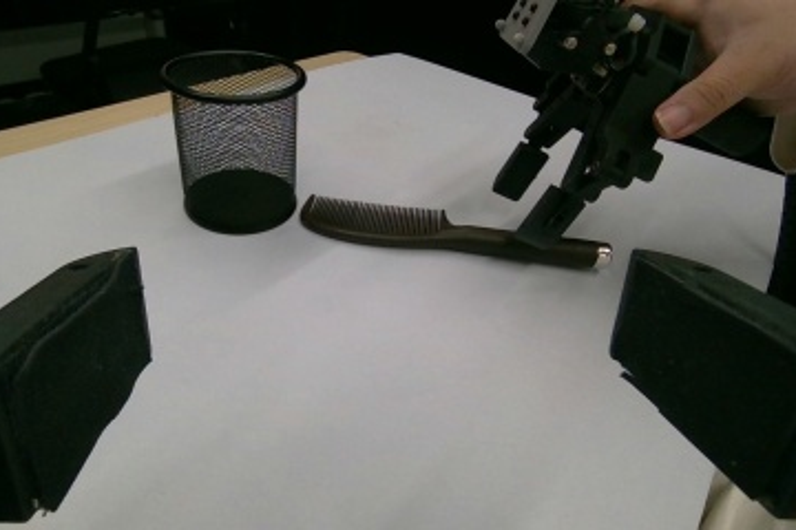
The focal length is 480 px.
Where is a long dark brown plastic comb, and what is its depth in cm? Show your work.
Location: (363, 224)
Edge pixels: (301, 215), (610, 252)
Span in the image = sqrt((610 - 301)^2 + (252 - 215)^2) = 311 px
True span: about 22.0 cm
Depth = focal length * true span / span in the image = 480 * 22.0 / 311 = 34.0 cm
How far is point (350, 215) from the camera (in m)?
0.357
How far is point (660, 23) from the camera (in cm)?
23.9
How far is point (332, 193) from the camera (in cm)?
38.9
